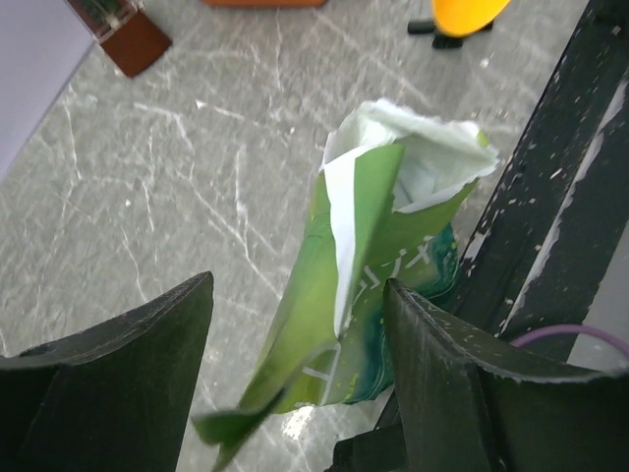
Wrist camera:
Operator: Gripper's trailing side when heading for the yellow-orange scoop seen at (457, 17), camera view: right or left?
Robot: left
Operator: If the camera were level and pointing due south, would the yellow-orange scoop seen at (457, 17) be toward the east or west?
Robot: west
